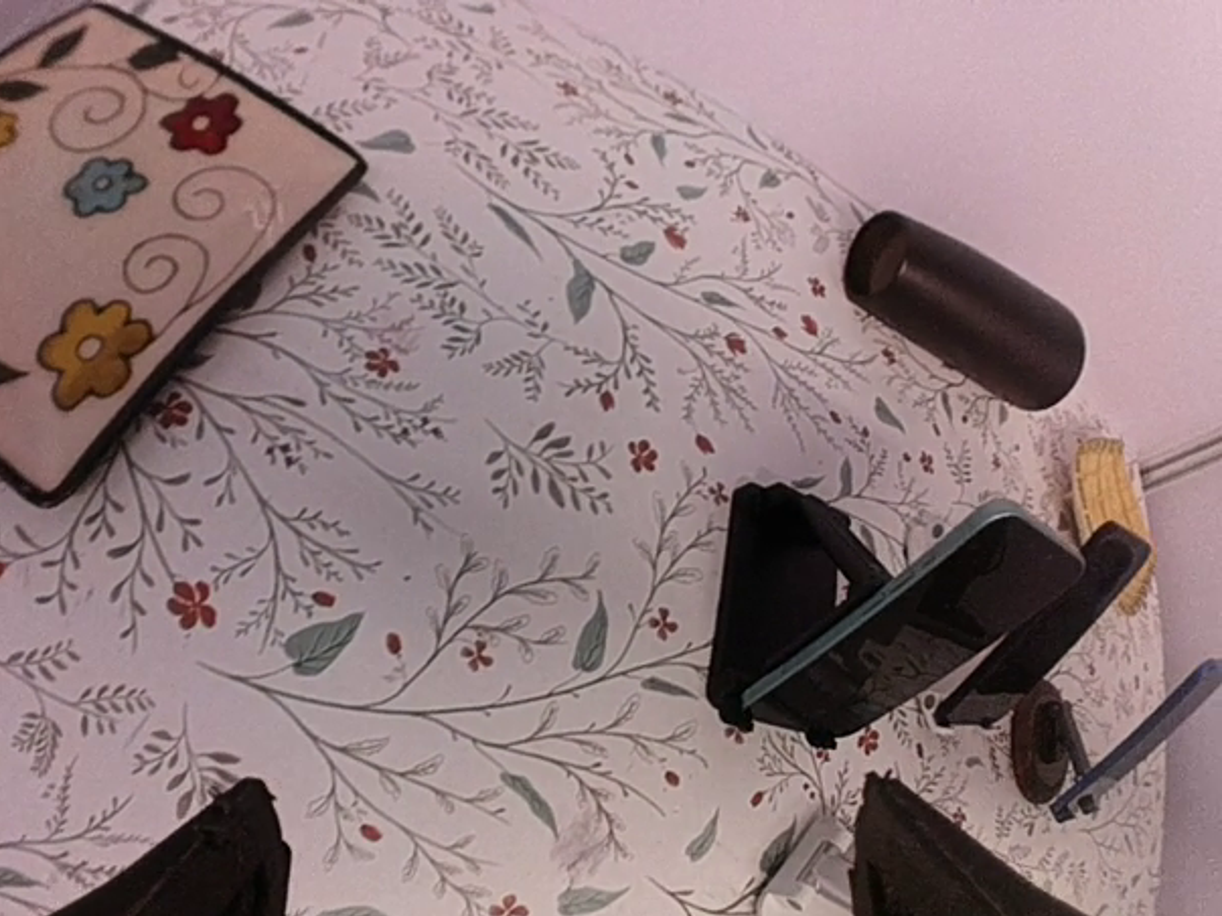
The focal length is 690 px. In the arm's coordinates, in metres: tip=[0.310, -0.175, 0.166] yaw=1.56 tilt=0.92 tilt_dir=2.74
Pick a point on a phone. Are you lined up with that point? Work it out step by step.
Phone: pixel (1000, 566)
Spot straight below the gripper: (367, 769)
Offset right in the picture ≈ 0.179 m
Offset up in the picture ≈ 0.062 m
Picture right, in the arm's axes = (cos(yaw), sin(yaw)) = (cos(1.56), sin(1.56)) = (0.011, 1.000)
Picture up, in the arm's axes = (-sin(yaw), cos(yaw)) = (-1.000, 0.011)
Move = offset right · picture right + offset up · picture up = 0.179 · (0.011, 1.000) + 0.062 · (-1.000, 0.011) = (-0.060, 0.180) m
Goal = tip + move = (0.310, -0.175) + (-0.060, 0.180) = (0.250, 0.005) m
Length of the move = √((-0.060)² + 0.180²) = 0.190 m
Lined up (within 0.02 m)? 0.190 ≥ 0.02, so no
